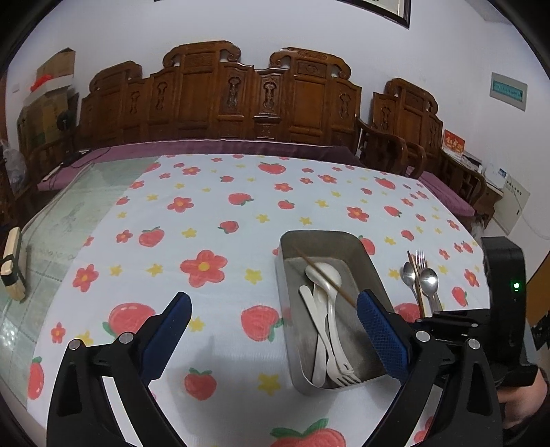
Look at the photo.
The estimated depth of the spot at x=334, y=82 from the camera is 105.3 cm.
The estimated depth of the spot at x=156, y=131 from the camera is 110.9 cm.
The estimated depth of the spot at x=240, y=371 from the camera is 18.9 cm.
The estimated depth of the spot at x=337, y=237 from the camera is 30.4 cm.
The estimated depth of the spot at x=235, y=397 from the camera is 16.5 cm.
